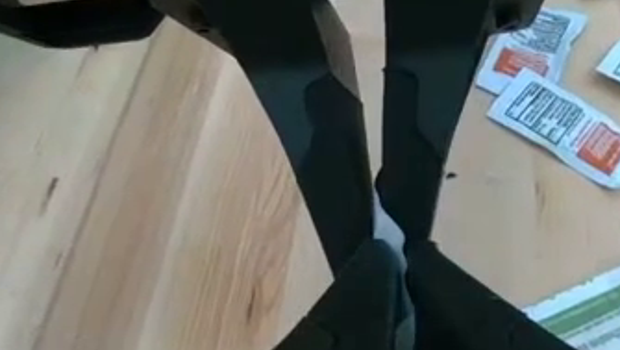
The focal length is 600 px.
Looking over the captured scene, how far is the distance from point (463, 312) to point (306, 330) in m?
0.02

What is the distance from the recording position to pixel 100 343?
200mm

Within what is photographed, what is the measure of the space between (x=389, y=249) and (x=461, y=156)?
0.459ft

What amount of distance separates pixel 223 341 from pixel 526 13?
14.0cm

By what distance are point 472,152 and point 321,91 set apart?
0.459 ft

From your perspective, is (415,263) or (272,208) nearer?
(415,263)

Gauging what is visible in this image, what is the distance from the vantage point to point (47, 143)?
244 mm

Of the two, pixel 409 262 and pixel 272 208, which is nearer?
pixel 409 262

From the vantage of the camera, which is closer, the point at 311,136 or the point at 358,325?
the point at 358,325

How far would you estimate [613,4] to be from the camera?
0.905ft

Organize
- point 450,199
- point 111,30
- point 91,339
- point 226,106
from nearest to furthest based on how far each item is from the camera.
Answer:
point 111,30 < point 91,339 < point 450,199 < point 226,106

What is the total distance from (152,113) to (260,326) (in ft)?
0.34

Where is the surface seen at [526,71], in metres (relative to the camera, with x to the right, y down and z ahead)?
(0.094, -0.045, 0.254)

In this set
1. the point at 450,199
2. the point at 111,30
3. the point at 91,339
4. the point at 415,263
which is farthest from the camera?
the point at 450,199

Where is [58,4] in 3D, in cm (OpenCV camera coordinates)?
(-5.5, -3.7, 13.4)

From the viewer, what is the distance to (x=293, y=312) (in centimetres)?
20.3

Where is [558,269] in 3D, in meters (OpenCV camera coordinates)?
(0.087, 0.033, 0.206)

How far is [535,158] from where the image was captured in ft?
0.76

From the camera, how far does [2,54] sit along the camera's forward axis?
27.1cm

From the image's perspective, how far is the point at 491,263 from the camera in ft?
0.68

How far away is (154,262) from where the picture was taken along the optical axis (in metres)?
0.21

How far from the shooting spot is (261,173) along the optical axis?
0.23 metres
